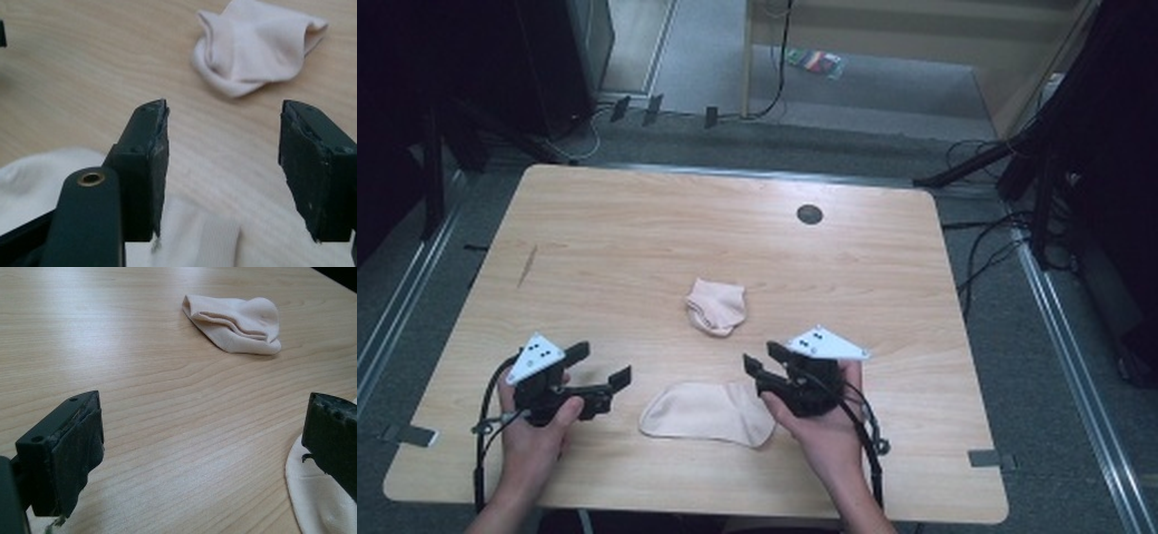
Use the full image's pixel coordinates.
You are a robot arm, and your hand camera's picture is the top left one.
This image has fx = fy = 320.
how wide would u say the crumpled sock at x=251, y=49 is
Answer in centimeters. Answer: roughly 7.5 centimetres
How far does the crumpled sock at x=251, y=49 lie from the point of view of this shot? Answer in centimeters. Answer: roughly 22.4 centimetres
